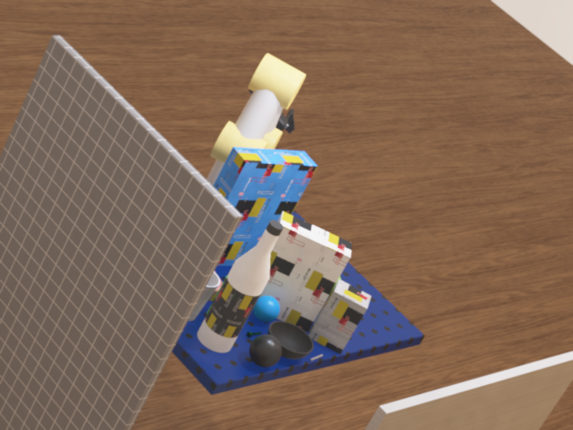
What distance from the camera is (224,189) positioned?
11.211 ft

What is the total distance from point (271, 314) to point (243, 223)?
22.0 cm

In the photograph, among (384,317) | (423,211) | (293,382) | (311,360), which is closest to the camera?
(311,360)

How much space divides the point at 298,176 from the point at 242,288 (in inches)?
15.66

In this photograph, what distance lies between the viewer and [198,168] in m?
5.36

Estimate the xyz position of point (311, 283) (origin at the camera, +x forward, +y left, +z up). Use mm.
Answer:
(3423, -54, -145)

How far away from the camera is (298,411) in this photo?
444.2 cm

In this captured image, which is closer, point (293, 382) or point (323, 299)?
point (323, 299)

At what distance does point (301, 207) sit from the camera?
545.7 centimetres

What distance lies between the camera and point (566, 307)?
5739 mm

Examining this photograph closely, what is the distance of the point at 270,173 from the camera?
3.43 metres

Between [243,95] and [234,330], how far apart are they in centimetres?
283.3

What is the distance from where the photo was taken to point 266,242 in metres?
3.16

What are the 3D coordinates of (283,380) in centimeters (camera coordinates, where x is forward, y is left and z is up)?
(453.6, 0.7, -46.6)

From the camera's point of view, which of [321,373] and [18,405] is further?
[321,373]

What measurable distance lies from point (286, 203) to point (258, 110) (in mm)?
219

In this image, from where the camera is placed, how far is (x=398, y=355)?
194.35 inches
